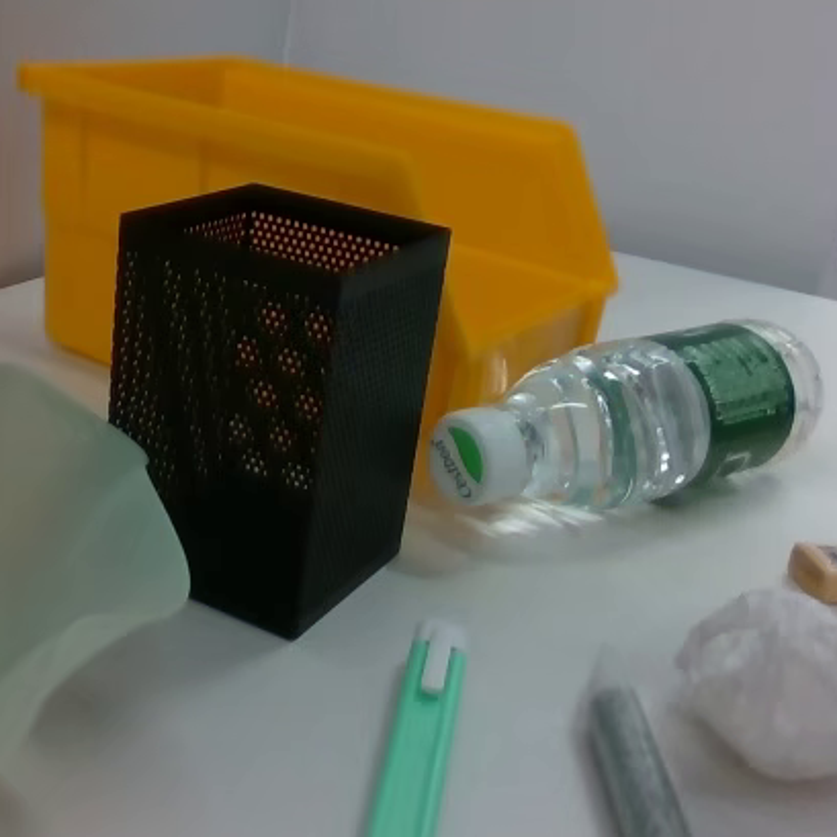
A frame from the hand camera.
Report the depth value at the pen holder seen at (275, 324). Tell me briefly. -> Roughly 12.8 inches from the viewpoint.
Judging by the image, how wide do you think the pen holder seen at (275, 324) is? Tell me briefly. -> Roughly 3.8 inches.
